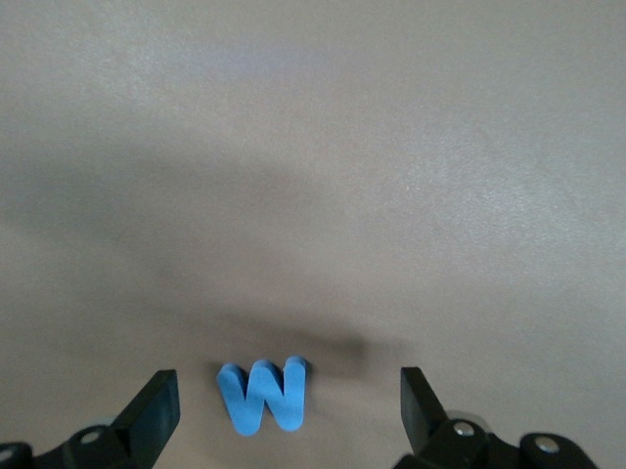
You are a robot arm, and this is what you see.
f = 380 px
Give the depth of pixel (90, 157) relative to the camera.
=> 157 millimetres.
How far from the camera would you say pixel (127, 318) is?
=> 165 millimetres.
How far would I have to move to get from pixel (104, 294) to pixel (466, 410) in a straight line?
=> 169 millimetres.
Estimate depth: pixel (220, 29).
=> 151 millimetres.
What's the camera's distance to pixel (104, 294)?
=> 164 millimetres.
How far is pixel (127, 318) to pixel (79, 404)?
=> 48 millimetres.
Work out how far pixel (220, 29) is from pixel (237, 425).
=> 165 millimetres.
